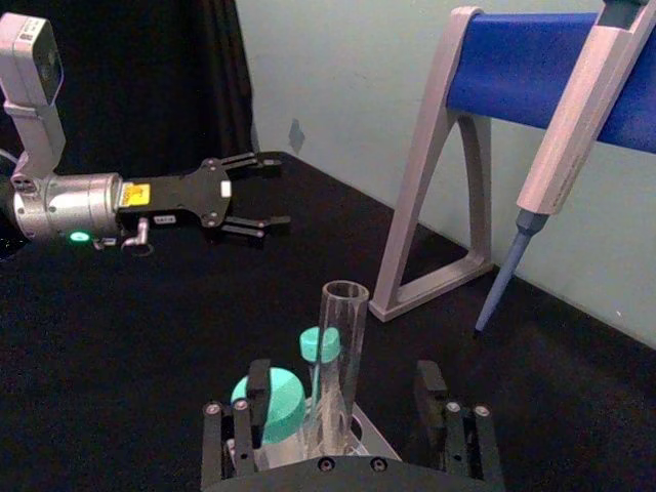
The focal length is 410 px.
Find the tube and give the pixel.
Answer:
(338, 350)

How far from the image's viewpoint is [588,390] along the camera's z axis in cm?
32.4

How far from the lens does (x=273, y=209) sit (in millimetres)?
635

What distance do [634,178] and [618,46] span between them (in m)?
0.18

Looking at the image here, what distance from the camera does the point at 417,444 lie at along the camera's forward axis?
0.964 ft

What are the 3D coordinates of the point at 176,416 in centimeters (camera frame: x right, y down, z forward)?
(-11.7, 13.4, 31.6)

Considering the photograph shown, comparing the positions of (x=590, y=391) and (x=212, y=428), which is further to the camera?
(x=590, y=391)

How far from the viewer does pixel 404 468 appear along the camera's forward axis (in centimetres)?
10.1

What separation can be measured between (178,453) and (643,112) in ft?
1.19

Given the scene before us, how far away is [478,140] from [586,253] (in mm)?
158

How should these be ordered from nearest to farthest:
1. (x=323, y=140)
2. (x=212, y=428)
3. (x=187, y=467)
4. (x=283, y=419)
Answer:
(x=212, y=428) < (x=283, y=419) < (x=187, y=467) < (x=323, y=140)

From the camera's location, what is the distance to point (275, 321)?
40.9 cm

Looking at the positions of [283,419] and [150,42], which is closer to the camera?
[283,419]

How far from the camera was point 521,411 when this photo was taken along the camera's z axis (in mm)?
311

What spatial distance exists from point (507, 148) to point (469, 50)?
16.0cm

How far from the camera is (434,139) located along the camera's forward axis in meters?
0.34

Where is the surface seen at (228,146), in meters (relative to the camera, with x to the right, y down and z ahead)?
(-0.230, -0.236, 0.948)

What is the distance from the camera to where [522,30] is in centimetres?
27.0
